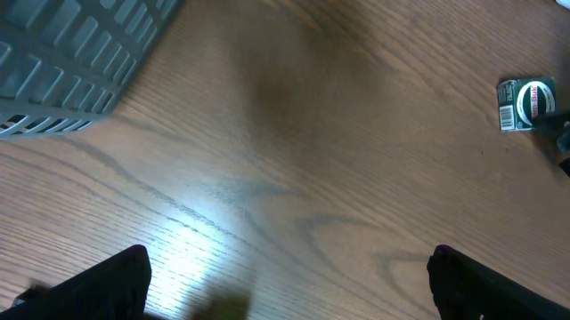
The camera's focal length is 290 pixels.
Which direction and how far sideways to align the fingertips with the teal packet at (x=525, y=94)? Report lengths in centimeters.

Right by 29.7 centimeters

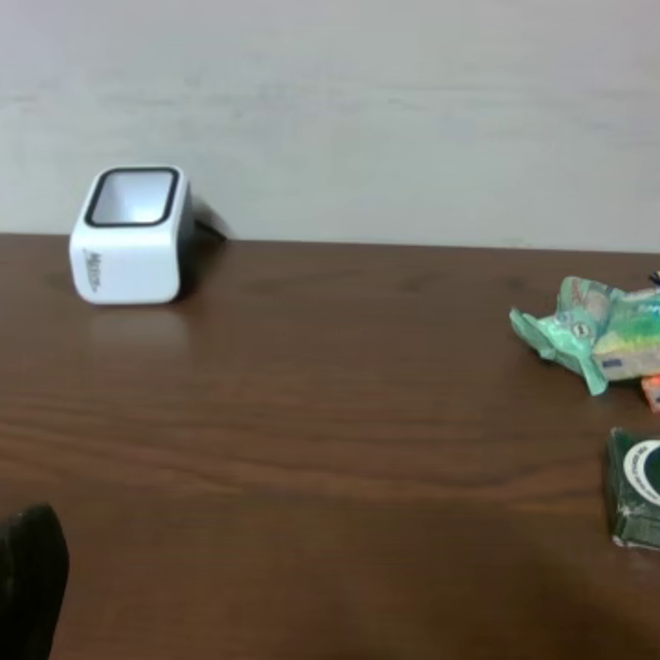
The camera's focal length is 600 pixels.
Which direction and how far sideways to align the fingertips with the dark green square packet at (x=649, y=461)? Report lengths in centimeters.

Right by 15.6 centimeters

